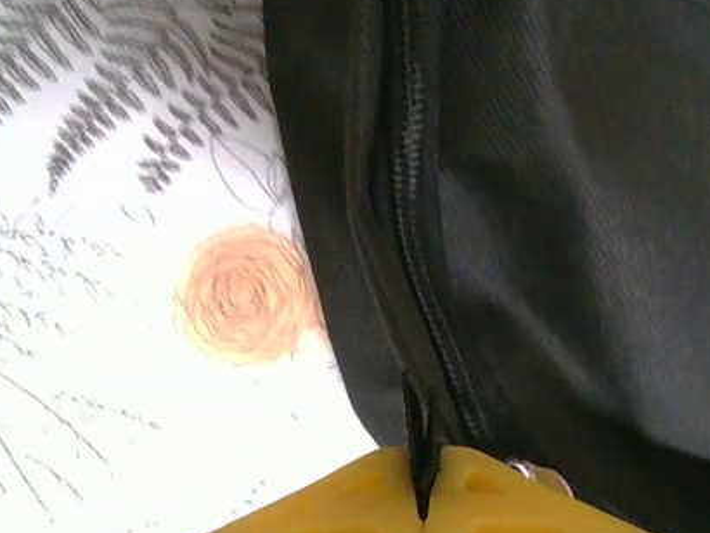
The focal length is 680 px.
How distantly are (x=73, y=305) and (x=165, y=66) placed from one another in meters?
0.064

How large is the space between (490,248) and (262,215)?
0.071m

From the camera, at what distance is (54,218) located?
0.550ft

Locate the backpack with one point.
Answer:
[679, 166]

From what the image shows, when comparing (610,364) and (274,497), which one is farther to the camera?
(274,497)

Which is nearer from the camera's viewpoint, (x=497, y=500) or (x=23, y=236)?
(x=497, y=500)

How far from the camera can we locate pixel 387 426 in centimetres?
19.8

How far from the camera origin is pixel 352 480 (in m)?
0.082

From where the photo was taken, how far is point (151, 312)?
0.178 meters

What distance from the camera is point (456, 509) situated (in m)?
0.075

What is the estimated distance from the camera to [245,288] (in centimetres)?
18.7

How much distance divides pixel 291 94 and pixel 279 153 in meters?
0.018

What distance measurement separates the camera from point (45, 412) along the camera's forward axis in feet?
0.562

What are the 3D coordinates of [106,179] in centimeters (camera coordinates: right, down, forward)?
(-6.1, -2.2, 17.1)

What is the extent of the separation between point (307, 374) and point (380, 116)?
0.318ft

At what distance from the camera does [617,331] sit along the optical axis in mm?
149

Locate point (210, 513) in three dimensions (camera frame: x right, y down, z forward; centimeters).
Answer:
(-3.9, 6.7, 18.9)

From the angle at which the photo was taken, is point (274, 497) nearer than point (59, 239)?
No
